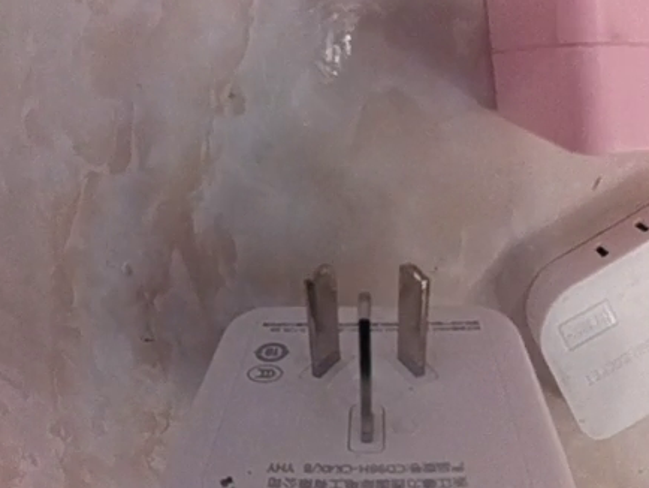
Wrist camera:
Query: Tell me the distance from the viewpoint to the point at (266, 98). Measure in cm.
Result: 13
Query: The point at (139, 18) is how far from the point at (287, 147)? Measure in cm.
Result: 5
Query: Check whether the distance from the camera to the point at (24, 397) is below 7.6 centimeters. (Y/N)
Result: N
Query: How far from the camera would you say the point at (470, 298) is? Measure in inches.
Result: 5
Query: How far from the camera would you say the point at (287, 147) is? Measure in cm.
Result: 13
